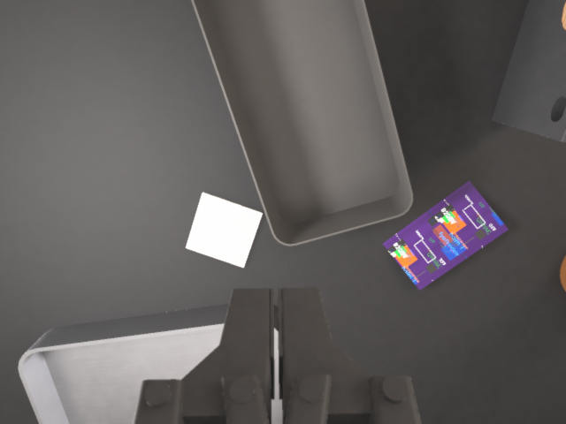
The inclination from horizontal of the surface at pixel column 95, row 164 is 0°.
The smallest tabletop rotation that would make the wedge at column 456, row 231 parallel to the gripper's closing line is 40°.
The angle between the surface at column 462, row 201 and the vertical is 78°.
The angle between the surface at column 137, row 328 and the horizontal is 90°.
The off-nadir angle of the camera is 18°.
